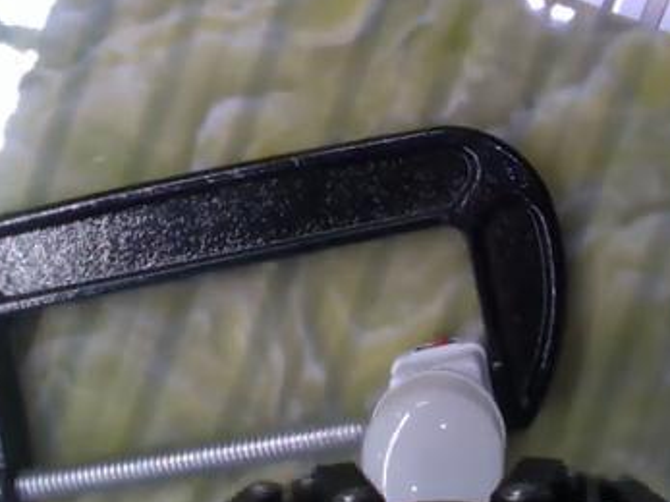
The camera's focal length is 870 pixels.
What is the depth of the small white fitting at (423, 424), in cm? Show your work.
True span: about 4.9 cm
Endpoints: (370, 427), (503, 422)
Span in the image = sqrt((503 - 370)^2 + (427 - 422)^2) = 133 px
Distance from the camera = focal length * true span / span in the image = 870 * 4.9 / 133 = 32.1 cm
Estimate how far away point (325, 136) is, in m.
0.400
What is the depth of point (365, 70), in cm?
39.9
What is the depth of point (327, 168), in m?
0.388
